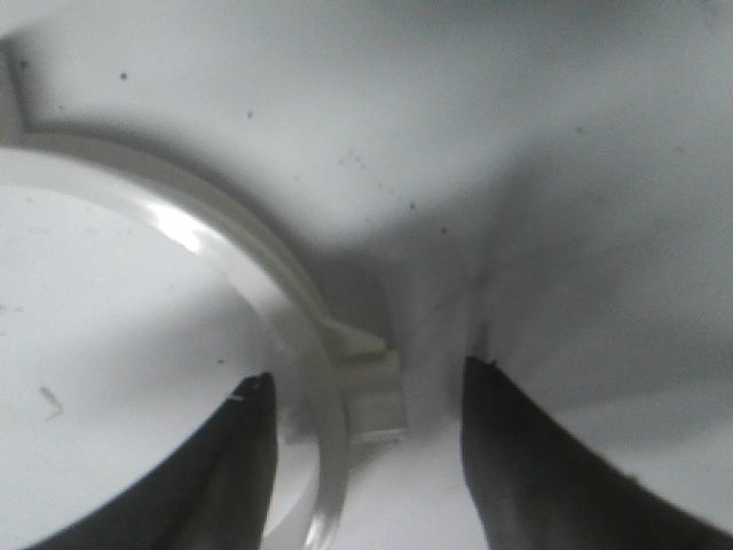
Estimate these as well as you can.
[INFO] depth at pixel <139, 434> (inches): 5.3
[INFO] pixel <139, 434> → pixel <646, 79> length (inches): 5.3
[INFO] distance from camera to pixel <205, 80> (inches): 4.3
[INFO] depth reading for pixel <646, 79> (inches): 4.4
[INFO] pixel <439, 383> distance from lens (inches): 5.1
